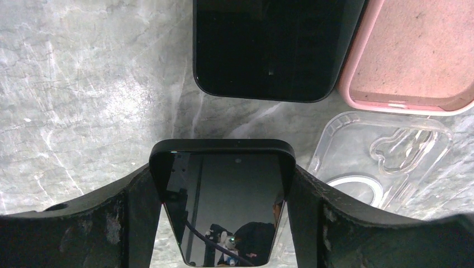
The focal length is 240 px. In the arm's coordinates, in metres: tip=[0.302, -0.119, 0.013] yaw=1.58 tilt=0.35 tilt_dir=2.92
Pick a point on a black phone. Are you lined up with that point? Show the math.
Black phone: at (222, 201)
Going straight down, the gripper lands at: (226, 163)
Offset right in the picture ≈ -0.003 m
Offset up in the picture ≈ -0.009 m
Picture right, in the arm's axes = (cos(yaw), sin(yaw)) = (cos(1.58), sin(1.58)) = (-0.009, 1.000)
Picture up, in the arm's axes = (-sin(yaw), cos(yaw)) = (-1.000, -0.009)
Move = offset right × picture right + offset up × picture up = -0.003 × (-0.009, 1.000) + (-0.009) × (-1.000, -0.009) = (0.009, -0.003) m
Goal = tip + move = (0.302, -0.119) + (0.009, -0.003) = (0.311, -0.122) m
Length of the move = √(0.009² + (-0.003)²) = 0.009 m
Lined up (within 0.02 m)? 0.009 < 0.02, so yes
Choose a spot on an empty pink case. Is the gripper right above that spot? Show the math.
Empty pink case: at (411, 56)
Going straight down, the gripper lands at: (226, 163)
Offset right in the picture ≈ 0.091 m
Offset up in the picture ≈ 0.065 m
Picture right, in the arm's axes = (cos(yaw), sin(yaw)) = (cos(1.58), sin(1.58)) = (-0.009, 1.000)
Picture up, in the arm's axes = (-sin(yaw), cos(yaw)) = (-1.000, -0.009)
Move = offset right × picture right + offset up × picture up = 0.091 × (-0.009, 1.000) + 0.065 × (-1.000, -0.009) = (-0.066, 0.090) m
Goal = tip + move = (0.302, -0.119) + (-0.066, 0.090) = (0.236, -0.029) m
Length of the move = √((-0.066)² + 0.090²) = 0.112 m
Lined up (within 0.02 m)? 0.112 ≥ 0.02, so no
